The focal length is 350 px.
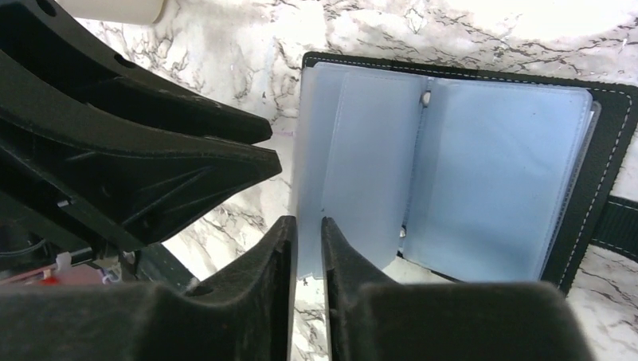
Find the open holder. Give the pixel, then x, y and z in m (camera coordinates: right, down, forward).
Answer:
(611,131), at (0.108, -0.018, 0.126)

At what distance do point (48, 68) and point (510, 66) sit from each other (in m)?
0.191

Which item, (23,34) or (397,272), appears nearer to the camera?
(23,34)

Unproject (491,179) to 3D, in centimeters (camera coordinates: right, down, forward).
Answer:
(7.6, 0.0, 15.0)

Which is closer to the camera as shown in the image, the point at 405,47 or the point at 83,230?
the point at 83,230

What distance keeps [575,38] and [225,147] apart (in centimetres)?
15.0

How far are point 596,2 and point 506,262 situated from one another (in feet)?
0.352

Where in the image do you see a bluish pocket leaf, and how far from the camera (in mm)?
(355, 162), 146 mm

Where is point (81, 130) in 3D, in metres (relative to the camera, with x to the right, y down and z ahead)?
(-0.081, -0.017, 0.118)

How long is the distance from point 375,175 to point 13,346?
13.6cm

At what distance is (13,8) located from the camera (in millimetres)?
121

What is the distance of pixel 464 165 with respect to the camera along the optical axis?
0.515 feet

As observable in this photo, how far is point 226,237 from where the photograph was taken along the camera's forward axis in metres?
0.306

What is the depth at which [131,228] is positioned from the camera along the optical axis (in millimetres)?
157

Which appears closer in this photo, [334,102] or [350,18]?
[334,102]

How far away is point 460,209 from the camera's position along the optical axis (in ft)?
0.529

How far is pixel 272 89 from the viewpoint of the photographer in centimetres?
23.4

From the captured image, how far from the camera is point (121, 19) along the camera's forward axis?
0.282 metres

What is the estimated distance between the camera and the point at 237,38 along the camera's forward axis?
0.245 m
